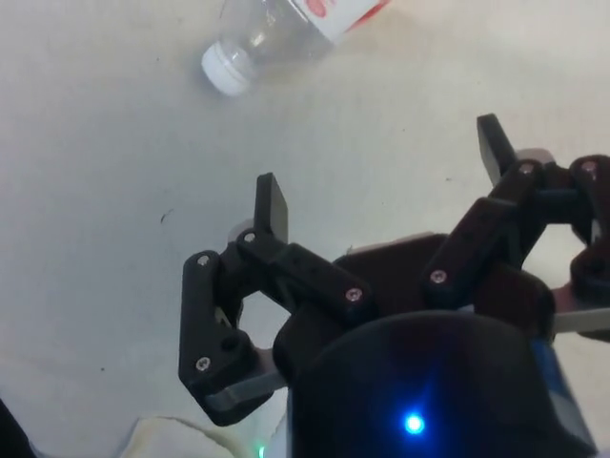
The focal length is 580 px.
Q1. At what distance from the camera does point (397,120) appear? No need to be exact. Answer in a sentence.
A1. From the viewpoint of this photo, point (397,120) is 42 cm away.

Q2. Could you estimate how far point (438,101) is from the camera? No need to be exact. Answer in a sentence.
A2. Along the camera's viewing axis, point (438,101) is 41 cm out.

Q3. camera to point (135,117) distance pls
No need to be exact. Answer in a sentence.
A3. Looking through the camera, point (135,117) is about 41 cm away.

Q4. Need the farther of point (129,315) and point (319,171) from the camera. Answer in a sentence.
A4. Ranking point (129,315) and point (319,171) by depth, the farther comes out as point (129,315).

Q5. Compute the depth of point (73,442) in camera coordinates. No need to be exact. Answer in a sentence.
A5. From the lens, point (73,442) is about 67 cm away.

